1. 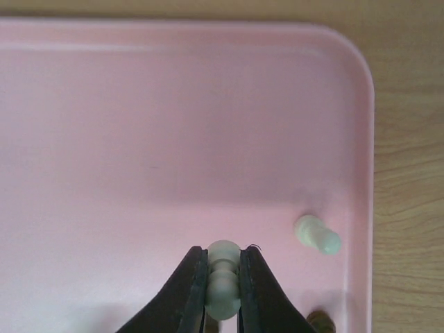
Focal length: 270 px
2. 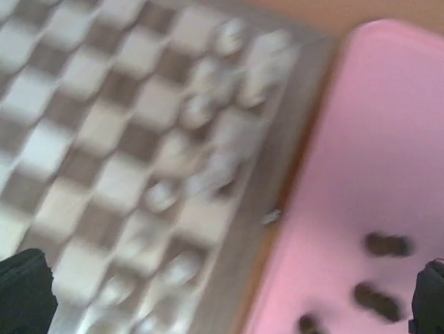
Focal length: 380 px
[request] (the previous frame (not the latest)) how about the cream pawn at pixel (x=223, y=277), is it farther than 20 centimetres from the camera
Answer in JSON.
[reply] {"result": false}
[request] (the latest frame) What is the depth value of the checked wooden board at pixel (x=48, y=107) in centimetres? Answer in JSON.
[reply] {"result_cm": 26.6}
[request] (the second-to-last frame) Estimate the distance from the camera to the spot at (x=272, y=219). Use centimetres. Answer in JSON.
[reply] {"result_cm": 14.7}
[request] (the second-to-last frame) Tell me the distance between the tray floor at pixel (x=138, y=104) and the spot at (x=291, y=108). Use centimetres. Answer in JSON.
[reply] {"result_cm": 8.0}
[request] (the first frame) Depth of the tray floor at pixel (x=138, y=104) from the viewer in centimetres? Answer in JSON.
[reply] {"result_cm": 13.8}
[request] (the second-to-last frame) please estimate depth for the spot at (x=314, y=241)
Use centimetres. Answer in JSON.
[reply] {"result_cm": 13.0}
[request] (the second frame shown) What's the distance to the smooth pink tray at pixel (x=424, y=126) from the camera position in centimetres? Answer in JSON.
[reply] {"result_cm": 29.2}
